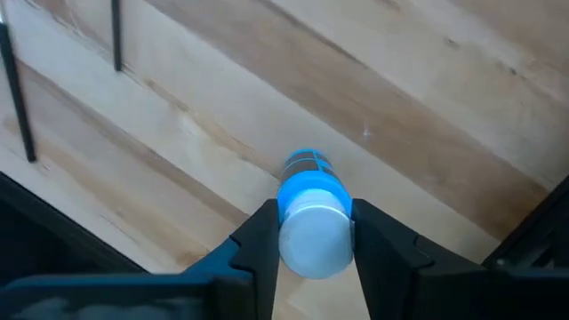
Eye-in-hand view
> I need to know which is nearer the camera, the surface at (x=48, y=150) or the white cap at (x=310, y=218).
The white cap at (x=310, y=218)
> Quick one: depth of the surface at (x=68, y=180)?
23.0 centimeters
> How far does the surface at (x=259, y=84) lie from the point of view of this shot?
19.4 centimeters
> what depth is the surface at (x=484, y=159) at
18.3 centimeters
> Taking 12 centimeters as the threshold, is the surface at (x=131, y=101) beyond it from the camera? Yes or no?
Yes
